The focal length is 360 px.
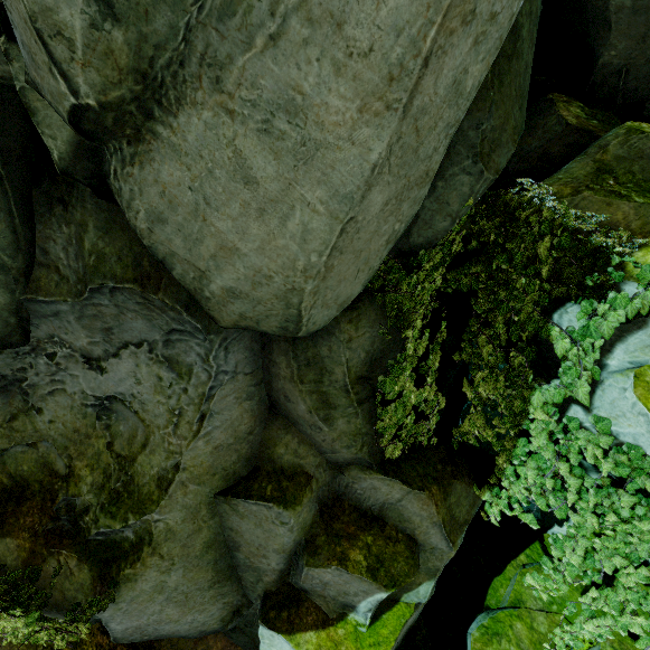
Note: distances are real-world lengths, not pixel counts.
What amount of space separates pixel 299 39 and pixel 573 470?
4918mm

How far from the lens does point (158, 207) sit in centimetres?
292

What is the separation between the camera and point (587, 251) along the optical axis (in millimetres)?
4001

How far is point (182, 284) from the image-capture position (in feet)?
11.3

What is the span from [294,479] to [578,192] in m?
5.36

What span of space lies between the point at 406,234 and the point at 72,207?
3623mm

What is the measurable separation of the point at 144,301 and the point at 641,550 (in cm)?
605

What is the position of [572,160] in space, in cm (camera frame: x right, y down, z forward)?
(376, -250, 556)

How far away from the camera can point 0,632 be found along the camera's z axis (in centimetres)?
464

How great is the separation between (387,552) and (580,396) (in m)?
3.43

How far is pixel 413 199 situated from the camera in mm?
3301

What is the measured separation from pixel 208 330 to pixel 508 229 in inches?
156

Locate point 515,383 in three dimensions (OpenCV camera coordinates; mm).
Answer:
(2433, 752, 4604)

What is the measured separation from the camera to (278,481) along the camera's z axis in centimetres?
510

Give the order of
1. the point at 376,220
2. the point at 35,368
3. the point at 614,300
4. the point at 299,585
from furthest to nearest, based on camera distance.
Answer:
the point at 299,585 → the point at 35,368 → the point at 614,300 → the point at 376,220

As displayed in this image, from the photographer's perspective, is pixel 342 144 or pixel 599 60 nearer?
pixel 342 144

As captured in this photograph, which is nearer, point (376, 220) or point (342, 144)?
point (342, 144)

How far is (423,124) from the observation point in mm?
2591

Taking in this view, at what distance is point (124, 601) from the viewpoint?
15.9 ft

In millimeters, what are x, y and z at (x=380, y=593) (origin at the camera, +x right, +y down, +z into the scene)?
(782, 3785, 4969)

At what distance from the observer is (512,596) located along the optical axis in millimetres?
9082

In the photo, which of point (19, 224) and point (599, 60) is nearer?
point (19, 224)

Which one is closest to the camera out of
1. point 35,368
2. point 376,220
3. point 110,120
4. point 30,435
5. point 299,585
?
point 110,120
